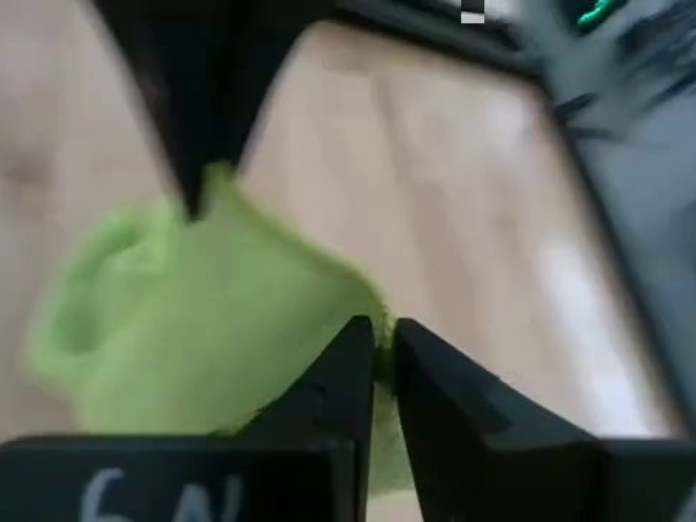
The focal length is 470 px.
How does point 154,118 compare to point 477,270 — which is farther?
point 477,270

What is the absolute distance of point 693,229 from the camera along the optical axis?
2.662 metres

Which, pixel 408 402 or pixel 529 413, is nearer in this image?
pixel 529 413

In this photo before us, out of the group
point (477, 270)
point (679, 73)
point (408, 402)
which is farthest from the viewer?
point (679, 73)

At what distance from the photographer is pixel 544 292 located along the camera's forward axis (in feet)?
1.358

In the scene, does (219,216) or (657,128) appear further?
(657,128)

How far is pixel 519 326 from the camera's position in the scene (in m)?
0.380

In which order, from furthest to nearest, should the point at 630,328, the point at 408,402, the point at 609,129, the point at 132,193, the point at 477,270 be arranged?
the point at 609,129 > the point at 630,328 > the point at 477,270 > the point at 132,193 > the point at 408,402

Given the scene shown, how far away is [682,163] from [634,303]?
10.443 feet

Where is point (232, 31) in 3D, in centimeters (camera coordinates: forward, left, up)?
(11.9, 2.9, 5.8)

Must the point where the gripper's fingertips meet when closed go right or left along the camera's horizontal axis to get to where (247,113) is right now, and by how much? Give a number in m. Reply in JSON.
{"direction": "left", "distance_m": 0.037}

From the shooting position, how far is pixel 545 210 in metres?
0.467

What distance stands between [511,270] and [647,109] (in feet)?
11.095

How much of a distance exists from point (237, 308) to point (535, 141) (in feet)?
1.543

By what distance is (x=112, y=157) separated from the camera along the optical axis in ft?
0.908

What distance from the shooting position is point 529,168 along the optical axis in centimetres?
48.7

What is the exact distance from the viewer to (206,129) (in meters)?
0.123

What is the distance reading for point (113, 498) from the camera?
0.035 metres

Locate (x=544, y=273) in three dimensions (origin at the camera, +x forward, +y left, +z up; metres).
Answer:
(0.425, -0.177, -0.011)

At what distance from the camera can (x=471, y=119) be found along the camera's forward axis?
0.476 metres

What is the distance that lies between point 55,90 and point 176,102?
0.219 m

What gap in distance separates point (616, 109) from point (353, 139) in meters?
3.085

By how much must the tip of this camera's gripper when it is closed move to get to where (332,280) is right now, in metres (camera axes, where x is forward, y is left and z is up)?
(0.015, 0.014, 0.013)

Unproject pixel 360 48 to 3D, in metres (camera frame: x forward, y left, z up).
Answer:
(0.439, -0.012, 0.198)

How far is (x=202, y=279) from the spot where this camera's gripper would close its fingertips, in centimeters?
6.7

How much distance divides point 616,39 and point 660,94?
487 millimetres

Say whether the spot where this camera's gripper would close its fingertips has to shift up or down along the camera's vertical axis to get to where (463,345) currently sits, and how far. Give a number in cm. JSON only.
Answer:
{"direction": "down", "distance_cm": 4.4}
